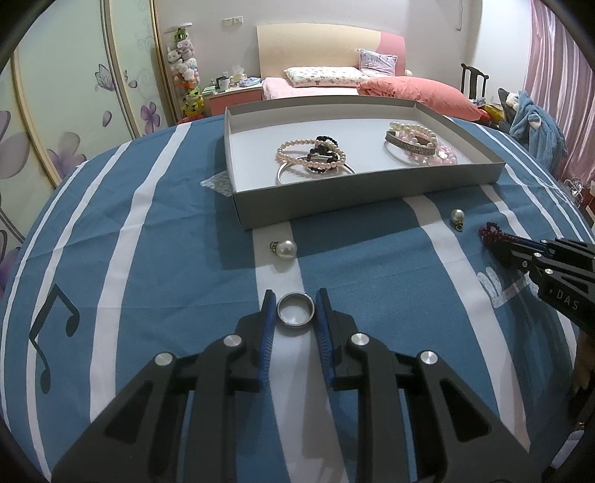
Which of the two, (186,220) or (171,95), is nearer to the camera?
(186,220)

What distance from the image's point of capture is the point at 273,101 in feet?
0.89

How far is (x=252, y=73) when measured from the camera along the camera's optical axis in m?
1.63

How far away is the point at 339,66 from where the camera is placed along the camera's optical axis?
1.65 metres

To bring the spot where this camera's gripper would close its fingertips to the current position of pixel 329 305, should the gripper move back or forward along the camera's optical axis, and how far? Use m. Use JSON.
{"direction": "back", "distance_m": 0.026}

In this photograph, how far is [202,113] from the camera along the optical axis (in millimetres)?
1638

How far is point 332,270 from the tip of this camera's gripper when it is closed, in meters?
0.03

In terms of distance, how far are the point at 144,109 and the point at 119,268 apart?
1.69 metres

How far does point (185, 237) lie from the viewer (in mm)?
161

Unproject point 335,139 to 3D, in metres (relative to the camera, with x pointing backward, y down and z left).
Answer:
(-0.253, -0.123, -0.045)

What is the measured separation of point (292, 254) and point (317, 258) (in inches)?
0.62

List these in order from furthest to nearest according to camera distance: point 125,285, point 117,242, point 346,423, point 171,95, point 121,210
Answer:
1. point 171,95
2. point 121,210
3. point 117,242
4. point 125,285
5. point 346,423

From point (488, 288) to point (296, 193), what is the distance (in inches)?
6.40

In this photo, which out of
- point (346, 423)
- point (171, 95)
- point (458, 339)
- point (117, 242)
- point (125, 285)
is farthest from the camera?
point (171, 95)

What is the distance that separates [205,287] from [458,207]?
8.92 inches

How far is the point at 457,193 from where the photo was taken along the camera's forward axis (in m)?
0.19

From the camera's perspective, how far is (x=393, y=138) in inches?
8.97

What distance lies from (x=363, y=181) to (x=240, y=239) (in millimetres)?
96

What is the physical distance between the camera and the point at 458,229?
0.527 ft

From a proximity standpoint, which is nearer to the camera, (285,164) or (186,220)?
(186,220)

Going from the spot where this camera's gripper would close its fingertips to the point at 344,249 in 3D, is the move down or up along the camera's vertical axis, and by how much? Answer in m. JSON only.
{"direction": "up", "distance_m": 0.030}

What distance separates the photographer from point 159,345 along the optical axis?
109 mm

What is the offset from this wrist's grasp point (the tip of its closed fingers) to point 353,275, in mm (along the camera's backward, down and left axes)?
(-9, -14, -36)

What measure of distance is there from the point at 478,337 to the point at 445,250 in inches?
2.84

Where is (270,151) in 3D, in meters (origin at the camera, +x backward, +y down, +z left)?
(-0.235, -0.100, 0.029)

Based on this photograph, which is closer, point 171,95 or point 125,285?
point 125,285

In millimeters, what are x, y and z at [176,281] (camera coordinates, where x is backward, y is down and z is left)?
(-137, 26, 81)
